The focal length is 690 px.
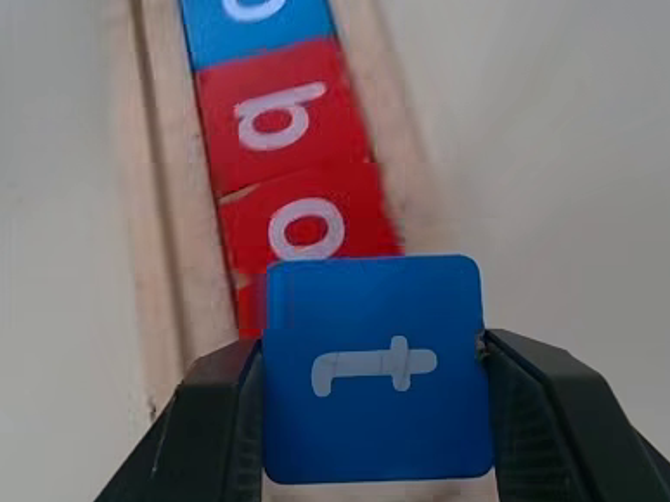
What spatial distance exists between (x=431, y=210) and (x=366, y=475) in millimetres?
64

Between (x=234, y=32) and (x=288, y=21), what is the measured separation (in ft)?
0.038

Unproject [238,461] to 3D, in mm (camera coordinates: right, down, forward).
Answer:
(-10, 22, 69)

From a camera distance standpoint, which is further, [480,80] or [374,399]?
[480,80]

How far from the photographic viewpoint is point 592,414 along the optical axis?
0.070 metres

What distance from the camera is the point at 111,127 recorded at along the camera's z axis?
162 mm

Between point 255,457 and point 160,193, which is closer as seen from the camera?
point 255,457

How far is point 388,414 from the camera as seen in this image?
94 millimetres

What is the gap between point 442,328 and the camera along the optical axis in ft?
0.321

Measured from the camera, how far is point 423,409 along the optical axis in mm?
94

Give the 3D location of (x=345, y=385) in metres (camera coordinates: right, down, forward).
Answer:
(0.001, 0.019, 0.095)

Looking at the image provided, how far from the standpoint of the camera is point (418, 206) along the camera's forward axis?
14.1 centimetres

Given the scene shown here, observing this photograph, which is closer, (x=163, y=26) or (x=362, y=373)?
(x=362, y=373)

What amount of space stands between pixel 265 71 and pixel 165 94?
2.2 centimetres

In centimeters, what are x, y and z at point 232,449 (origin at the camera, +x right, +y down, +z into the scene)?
(-1.0, 2.0, 6.8)

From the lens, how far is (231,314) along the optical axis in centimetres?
12.1

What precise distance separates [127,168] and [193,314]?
3.7 cm

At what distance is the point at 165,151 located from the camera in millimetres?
140

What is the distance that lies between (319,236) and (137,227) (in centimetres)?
3.8

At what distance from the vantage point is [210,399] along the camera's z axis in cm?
7.4

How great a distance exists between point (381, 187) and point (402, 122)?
0.029 metres
